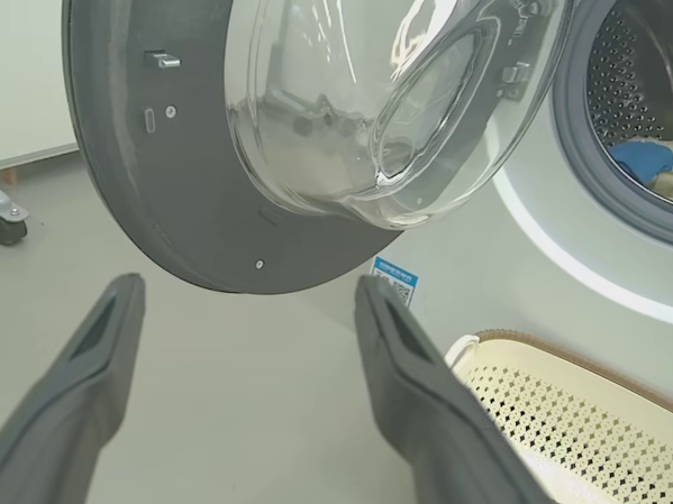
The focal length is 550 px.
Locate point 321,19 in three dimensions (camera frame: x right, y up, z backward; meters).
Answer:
(-0.008, 0.142, -0.329)

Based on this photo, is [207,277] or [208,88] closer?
[208,88]

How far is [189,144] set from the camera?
1.139 feet

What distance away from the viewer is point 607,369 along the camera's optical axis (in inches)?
27.13

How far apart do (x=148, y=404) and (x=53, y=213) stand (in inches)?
20.79

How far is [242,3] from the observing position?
318 millimetres

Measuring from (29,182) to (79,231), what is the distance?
24.1 cm

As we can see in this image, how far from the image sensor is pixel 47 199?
105.4 centimetres

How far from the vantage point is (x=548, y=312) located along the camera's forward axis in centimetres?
70.7

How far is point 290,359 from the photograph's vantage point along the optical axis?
805 mm

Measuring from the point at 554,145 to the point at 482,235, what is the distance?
0.447 feet

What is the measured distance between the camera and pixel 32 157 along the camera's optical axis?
103.6 cm

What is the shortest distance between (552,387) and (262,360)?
1.220ft

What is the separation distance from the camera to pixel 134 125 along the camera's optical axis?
31.0 centimetres

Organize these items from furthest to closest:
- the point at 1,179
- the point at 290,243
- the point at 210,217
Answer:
the point at 1,179 → the point at 290,243 → the point at 210,217

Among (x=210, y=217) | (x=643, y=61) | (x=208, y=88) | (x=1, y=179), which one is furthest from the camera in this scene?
(x=1, y=179)

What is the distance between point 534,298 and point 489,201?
0.424 ft

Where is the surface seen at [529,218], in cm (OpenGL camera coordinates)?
(22.5, 4.0, -68.4)

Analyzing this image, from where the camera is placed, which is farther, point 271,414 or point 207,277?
point 271,414

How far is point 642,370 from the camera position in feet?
2.204

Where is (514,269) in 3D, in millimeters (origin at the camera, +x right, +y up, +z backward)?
(214, -21, -710)

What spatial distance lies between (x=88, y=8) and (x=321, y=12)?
138mm
